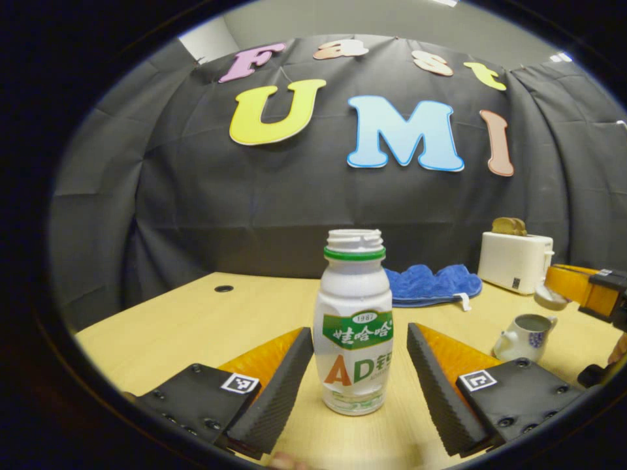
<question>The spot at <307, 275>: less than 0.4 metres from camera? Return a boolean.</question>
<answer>false</answer>
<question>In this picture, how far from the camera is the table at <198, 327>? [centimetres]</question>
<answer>34.0 centimetres</answer>
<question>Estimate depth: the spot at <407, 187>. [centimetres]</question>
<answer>56.7 centimetres</answer>
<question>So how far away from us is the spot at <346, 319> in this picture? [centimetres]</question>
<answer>10.8 centimetres</answer>
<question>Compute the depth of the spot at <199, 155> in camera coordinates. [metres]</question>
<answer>0.692 metres</answer>
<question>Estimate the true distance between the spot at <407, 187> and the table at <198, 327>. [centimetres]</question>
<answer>68.1 centimetres</answer>
